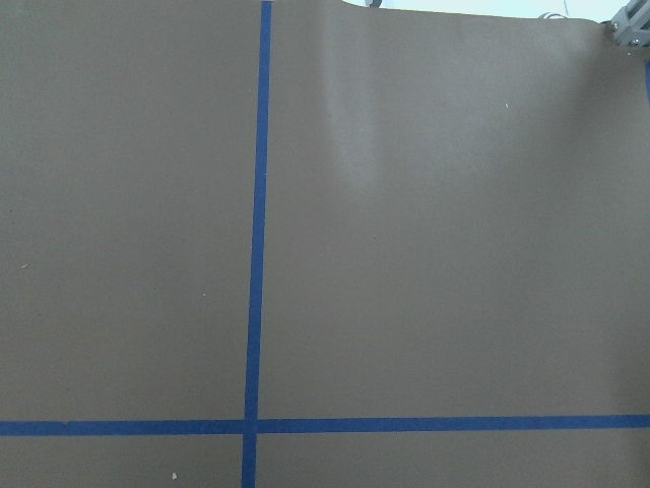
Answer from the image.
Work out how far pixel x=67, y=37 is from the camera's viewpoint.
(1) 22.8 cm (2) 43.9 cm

(2)

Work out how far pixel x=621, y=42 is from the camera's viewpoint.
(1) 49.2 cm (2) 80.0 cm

(1)

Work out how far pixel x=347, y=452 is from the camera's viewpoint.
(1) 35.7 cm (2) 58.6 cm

(1)

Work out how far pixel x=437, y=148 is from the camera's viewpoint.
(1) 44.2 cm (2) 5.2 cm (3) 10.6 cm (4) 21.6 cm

(1)

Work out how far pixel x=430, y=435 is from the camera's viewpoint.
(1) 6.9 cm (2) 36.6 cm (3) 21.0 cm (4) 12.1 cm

(2)

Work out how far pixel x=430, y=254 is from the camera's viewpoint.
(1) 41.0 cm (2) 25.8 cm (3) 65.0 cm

(1)

